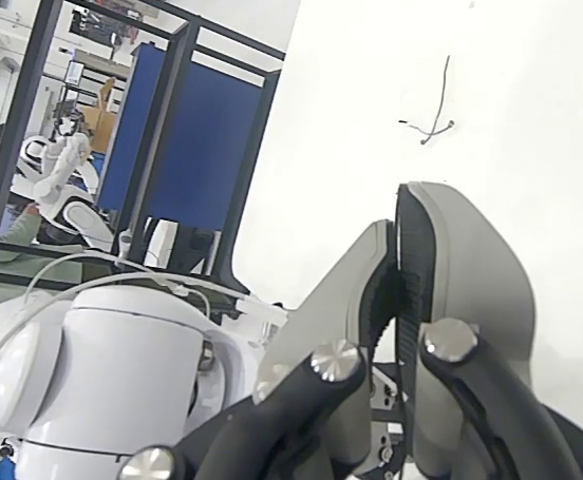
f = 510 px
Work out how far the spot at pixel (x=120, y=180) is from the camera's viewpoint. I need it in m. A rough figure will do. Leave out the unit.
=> 1.86
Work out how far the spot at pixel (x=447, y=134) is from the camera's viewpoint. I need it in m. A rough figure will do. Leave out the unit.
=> 0.47
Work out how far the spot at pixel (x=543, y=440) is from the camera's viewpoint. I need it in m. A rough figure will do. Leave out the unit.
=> 0.07
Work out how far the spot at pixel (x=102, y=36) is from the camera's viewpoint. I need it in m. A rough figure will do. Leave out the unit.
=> 4.35
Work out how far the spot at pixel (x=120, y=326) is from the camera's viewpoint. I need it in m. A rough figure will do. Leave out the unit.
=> 0.27
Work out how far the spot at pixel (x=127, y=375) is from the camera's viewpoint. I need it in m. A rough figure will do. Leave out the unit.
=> 0.27
